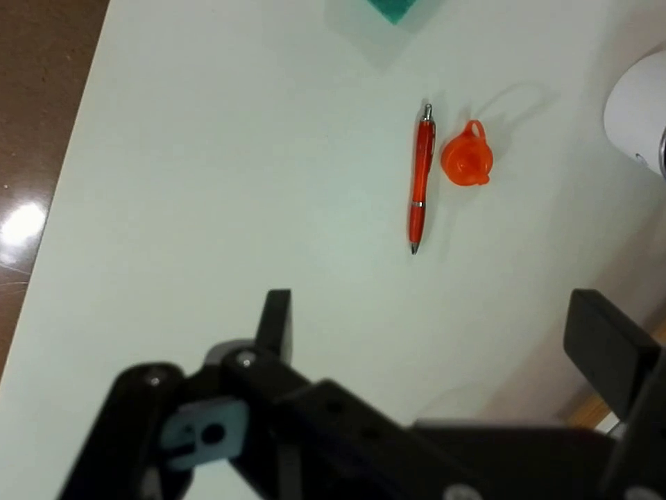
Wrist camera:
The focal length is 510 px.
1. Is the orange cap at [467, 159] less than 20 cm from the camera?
Nope
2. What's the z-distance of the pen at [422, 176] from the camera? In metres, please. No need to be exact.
0.43 m.
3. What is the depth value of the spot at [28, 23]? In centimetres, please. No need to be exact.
106 cm or so.
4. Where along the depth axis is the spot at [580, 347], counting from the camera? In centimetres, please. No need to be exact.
Maybe 15 cm.
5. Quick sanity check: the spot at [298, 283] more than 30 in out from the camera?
Nope
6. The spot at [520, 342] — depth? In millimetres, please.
Depth: 554 mm.
